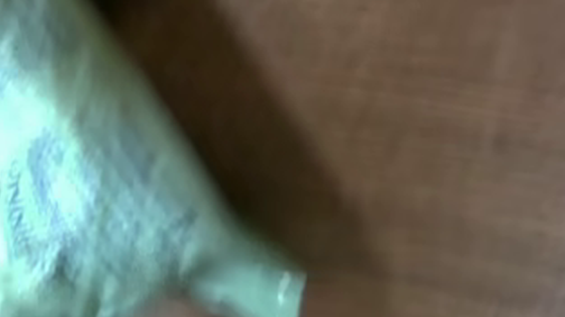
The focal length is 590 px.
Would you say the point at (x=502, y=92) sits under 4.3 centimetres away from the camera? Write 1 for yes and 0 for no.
0

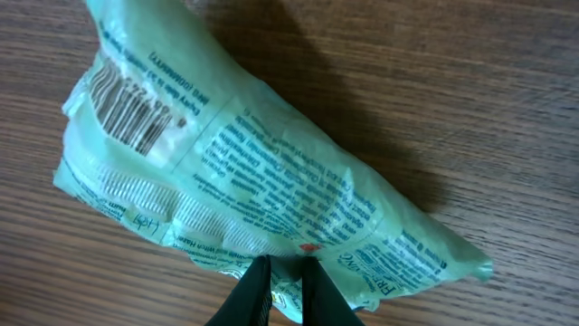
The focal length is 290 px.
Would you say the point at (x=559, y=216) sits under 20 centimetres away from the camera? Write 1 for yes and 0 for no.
1

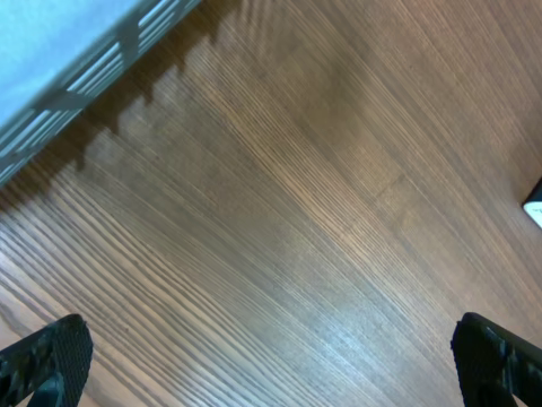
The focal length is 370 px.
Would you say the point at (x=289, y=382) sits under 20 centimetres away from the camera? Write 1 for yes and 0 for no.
0

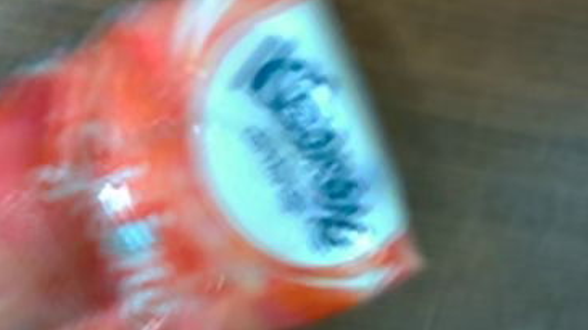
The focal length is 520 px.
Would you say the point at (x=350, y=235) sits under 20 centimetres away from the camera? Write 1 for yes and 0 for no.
1

